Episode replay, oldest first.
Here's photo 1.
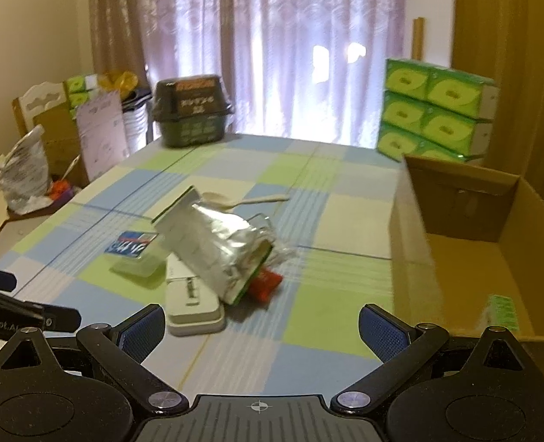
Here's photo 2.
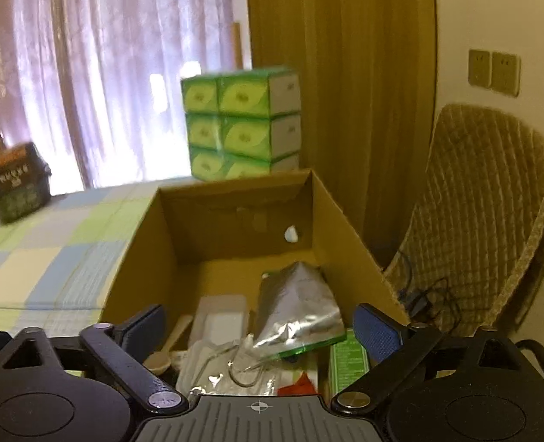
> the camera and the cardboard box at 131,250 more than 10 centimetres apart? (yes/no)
Yes
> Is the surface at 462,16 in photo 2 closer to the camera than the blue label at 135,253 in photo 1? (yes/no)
No
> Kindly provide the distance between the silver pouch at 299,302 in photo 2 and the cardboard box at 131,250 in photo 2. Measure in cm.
17.1
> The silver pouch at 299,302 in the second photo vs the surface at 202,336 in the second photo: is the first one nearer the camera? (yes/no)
Yes
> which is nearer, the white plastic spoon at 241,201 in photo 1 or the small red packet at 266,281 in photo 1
small red packet
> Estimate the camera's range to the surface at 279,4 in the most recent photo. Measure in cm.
62.9
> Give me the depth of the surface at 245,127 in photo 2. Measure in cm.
60.5
